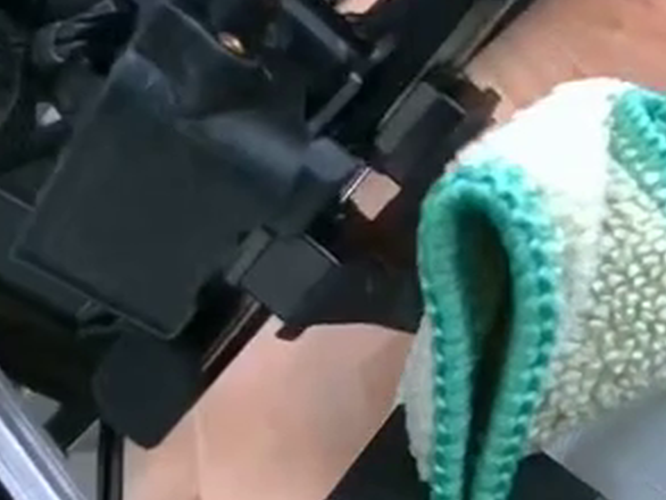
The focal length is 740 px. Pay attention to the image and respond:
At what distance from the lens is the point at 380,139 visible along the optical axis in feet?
0.523

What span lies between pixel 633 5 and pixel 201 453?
24.0cm

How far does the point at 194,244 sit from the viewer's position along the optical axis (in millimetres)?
135

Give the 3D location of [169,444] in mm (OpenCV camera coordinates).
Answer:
(-72, 87, 326)

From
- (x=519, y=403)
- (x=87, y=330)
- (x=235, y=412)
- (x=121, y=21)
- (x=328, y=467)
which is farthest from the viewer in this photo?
(x=87, y=330)

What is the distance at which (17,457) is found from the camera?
1.022 ft

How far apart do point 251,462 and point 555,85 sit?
181 mm

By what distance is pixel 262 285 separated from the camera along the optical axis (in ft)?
0.544

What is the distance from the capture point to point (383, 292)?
0.167 metres

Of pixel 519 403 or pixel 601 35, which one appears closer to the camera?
pixel 519 403

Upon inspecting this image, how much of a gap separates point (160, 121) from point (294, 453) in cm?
16.7

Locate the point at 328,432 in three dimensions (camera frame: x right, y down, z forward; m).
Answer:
(-0.001, 0.064, 0.255)

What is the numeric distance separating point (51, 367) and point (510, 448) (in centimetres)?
32.3

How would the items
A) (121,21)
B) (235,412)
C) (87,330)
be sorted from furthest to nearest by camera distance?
(87,330)
(235,412)
(121,21)

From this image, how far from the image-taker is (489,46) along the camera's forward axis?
1.041 feet

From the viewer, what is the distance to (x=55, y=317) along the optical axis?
352mm

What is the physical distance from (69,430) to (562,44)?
0.292m

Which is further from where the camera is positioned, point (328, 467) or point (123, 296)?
point (328, 467)

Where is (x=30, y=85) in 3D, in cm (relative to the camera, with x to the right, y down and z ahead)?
(-6.3, -3.4, 16.1)

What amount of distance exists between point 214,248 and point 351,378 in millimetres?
139

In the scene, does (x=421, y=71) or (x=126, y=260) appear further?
(x=421, y=71)

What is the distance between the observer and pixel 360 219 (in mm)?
164

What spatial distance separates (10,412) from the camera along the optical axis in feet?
1.056
